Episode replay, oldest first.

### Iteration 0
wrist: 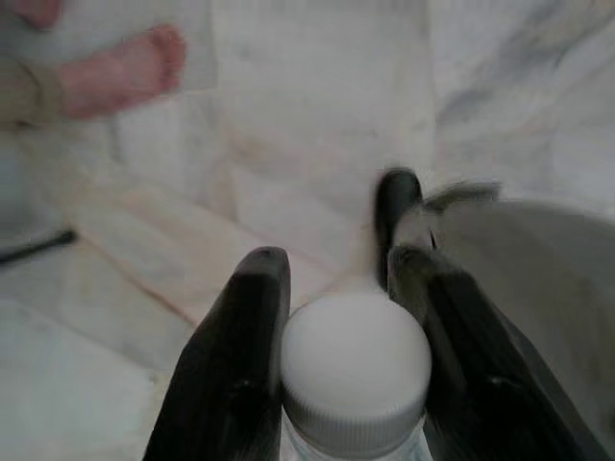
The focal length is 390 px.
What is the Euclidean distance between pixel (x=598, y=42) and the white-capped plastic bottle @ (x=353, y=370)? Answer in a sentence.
The segment joining pixel (x=598, y=42) and the white-capped plastic bottle @ (x=353, y=370) has a length of 0.689 m.

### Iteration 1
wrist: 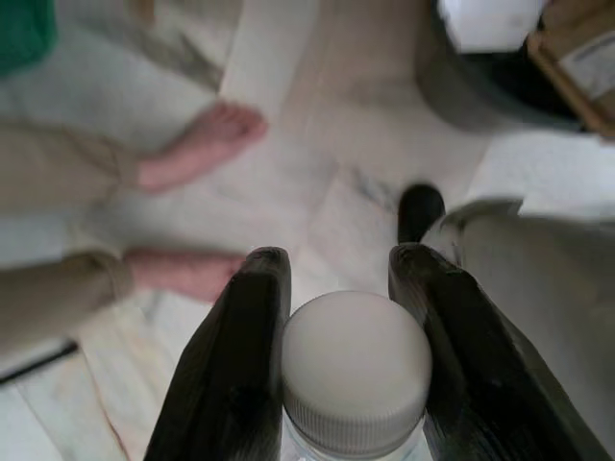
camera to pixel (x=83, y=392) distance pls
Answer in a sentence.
The picture puts pixel (x=83, y=392) at a depth of 0.761 m.
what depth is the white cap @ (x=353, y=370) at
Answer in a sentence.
In camera coordinates, the white cap @ (x=353, y=370) has a depth of 0.068 m.
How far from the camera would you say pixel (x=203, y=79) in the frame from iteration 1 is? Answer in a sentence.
Pixel (x=203, y=79) in the frame from iteration 1 appears at a camera distance of 0.645 m.
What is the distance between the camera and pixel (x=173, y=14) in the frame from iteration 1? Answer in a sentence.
From the lens, pixel (x=173, y=14) in the frame from iteration 1 is about 0.636 m away.
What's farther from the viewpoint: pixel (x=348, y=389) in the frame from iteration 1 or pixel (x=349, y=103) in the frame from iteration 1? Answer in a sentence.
Depth comparison of pixel (x=348, y=389) in the frame from iteration 1 and pixel (x=349, y=103) in the frame from iteration 1: the farther is pixel (x=349, y=103) in the frame from iteration 1.
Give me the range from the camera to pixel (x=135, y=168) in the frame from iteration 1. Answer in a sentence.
The z-distance from the camera to pixel (x=135, y=168) in the frame from iteration 1 is 0.565 m.
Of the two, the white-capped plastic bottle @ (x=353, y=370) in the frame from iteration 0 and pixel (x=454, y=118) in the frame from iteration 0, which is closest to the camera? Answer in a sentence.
Between the white-capped plastic bottle @ (x=353, y=370) in the frame from iteration 0 and pixel (x=454, y=118) in the frame from iteration 0, the lens is nearest to the white-capped plastic bottle @ (x=353, y=370) in the frame from iteration 0.
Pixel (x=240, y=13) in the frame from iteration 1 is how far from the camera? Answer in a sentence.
Seen from the camera, pixel (x=240, y=13) in the frame from iteration 1 lies at a depth of 0.622 m.
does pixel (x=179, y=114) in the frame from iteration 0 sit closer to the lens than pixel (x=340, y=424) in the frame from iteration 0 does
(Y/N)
N.
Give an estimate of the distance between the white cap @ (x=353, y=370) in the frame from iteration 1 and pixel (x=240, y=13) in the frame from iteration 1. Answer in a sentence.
Pixel (x=240, y=13) in the frame from iteration 1 lies at a distance from the white cap @ (x=353, y=370) in the frame from iteration 1 of about 0.677 m.
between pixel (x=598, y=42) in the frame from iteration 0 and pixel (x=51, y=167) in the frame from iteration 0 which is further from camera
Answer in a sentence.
Comparing pixel (x=51, y=167) in the frame from iteration 0 and pixel (x=598, y=42) in the frame from iteration 0, the more distant object is pixel (x=51, y=167) in the frame from iteration 0.
